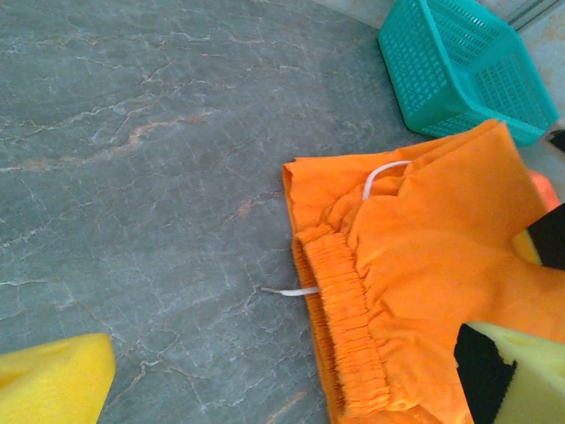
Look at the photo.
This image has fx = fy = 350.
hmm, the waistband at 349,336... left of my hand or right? right
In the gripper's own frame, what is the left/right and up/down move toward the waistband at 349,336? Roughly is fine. right 6 cm and down 15 cm
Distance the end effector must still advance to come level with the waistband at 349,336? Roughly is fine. 15 cm
